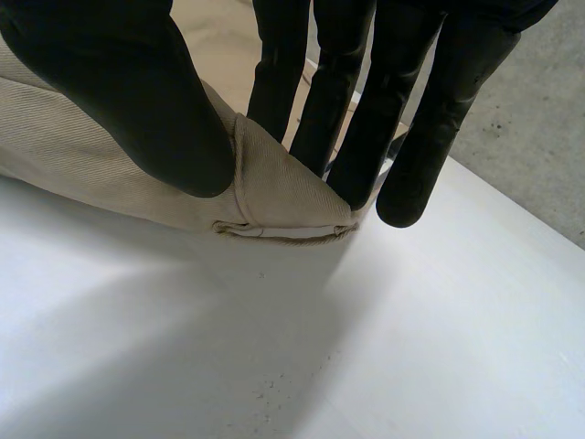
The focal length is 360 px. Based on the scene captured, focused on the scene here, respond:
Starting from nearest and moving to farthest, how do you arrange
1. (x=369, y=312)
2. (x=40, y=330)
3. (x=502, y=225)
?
(x=40, y=330)
(x=369, y=312)
(x=502, y=225)

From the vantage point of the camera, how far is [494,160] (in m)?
0.561

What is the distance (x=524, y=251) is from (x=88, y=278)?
44.3 centimetres

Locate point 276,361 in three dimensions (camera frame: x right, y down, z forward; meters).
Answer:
(-0.008, 0.087, 0.214)

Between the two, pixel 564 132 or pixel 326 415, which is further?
pixel 564 132

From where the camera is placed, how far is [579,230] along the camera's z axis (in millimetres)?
518

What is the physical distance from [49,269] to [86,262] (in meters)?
0.018

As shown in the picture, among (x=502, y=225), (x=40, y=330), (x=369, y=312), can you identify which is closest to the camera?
(x=40, y=330)

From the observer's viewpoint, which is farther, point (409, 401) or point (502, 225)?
point (502, 225)

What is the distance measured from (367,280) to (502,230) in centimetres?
24.8

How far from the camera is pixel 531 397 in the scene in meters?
0.273

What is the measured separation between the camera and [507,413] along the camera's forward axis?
0.839ft

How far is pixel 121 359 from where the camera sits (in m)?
0.184

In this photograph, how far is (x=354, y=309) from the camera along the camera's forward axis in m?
0.261

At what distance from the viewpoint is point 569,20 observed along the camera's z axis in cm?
47.6

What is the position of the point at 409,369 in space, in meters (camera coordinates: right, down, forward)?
(0.083, 0.106, 0.247)

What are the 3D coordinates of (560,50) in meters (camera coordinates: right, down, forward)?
(0.370, -0.226, 0.487)

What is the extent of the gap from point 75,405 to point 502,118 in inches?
24.22

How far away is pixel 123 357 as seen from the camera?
0.185 meters

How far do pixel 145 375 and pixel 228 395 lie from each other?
0.145 ft

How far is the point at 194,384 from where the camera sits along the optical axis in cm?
18.9

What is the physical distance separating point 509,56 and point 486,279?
0.367m
